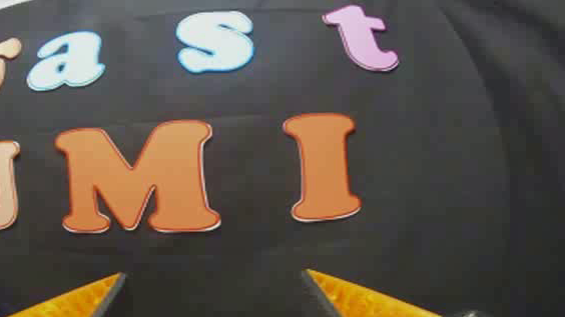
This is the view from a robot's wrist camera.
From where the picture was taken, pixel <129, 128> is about 75.2 cm away.
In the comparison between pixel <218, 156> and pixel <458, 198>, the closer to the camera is pixel <218, 156>.
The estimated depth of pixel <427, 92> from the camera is 95.9 cm.
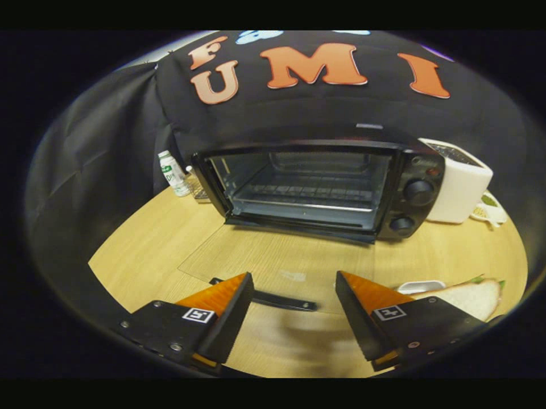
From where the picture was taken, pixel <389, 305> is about 7.4 cm away.
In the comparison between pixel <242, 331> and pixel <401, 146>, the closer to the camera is pixel <401, 146>.
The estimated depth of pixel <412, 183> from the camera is 16.5 cm.
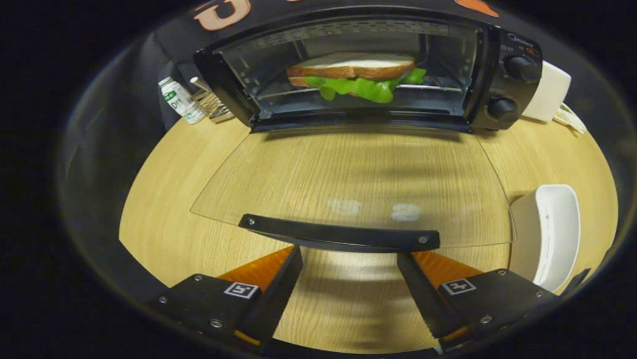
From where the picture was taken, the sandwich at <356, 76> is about 16.3 cm away.
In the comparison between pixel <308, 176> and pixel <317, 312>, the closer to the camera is pixel <317, 312>.
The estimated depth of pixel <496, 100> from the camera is 12.1 cm.
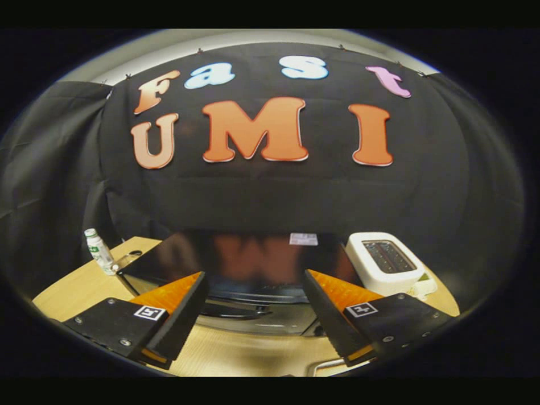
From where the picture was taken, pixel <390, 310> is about 6.4 cm away.
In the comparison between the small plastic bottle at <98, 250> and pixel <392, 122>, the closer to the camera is the small plastic bottle at <98, 250>.
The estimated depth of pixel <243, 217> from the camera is 78.6 cm.
